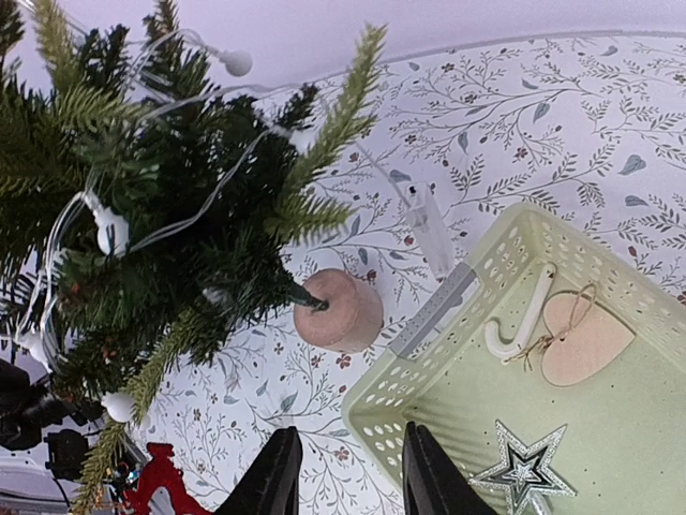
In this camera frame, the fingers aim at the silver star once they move down.
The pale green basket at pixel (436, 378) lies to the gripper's right.
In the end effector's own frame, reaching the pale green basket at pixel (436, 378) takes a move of 81 millimetres right, 140 millimetres down and 167 millimetres forward.
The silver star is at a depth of 230 millimetres.
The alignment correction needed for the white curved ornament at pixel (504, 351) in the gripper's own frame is 130 millimetres right and 100 millimetres down.
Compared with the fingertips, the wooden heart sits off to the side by 199 millimetres right.
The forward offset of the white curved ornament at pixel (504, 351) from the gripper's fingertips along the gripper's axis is 151 millimetres.
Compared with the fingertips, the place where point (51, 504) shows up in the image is lower.
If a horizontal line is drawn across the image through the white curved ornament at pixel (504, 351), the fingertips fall below it.
